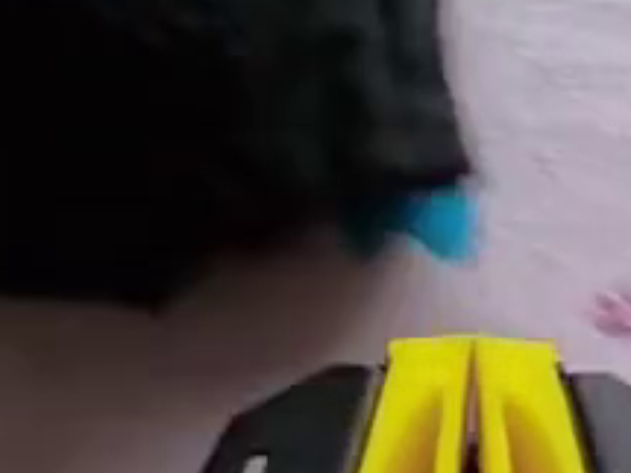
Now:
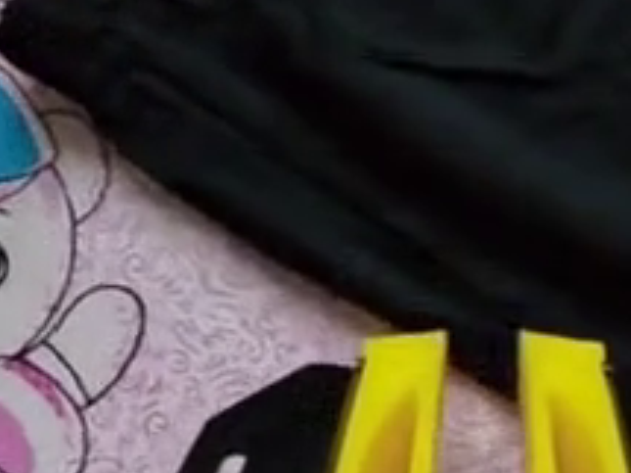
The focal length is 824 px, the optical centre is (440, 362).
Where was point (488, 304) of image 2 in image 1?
out of view
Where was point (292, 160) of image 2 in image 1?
out of view
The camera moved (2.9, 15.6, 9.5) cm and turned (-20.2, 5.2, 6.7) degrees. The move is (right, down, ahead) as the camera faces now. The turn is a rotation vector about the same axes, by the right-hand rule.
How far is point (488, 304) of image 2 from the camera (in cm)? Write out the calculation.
In image 1: out of view, so can't triangulate
Estimated depth ≈ 22.0 cm
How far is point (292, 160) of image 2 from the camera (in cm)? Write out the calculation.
In image 1: out of view, so can't triangulate
Estimated depth ≈ 21.3 cm
